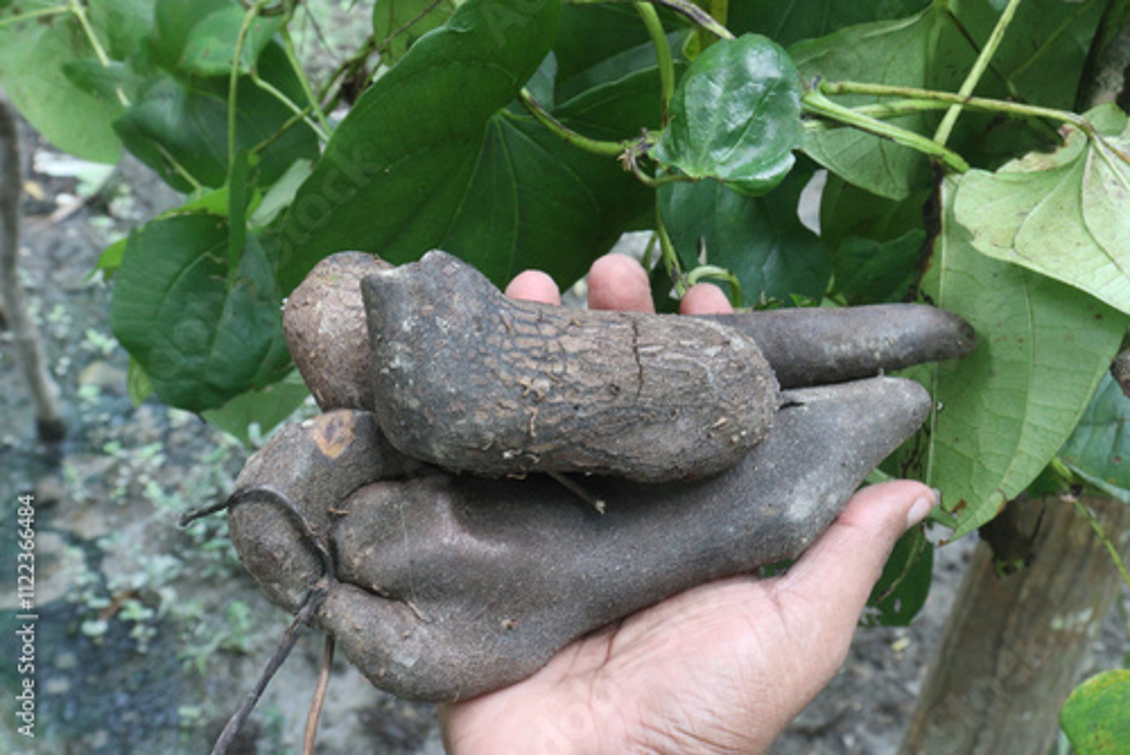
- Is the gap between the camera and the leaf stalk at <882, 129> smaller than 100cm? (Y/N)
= Y
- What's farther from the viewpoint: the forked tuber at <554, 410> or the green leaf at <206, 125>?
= green leaf
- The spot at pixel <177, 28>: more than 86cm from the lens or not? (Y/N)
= N
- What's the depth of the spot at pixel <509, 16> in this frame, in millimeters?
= 483
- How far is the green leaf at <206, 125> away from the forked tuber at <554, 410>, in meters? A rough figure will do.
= 0.25
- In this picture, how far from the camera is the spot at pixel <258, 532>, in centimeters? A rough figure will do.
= 46
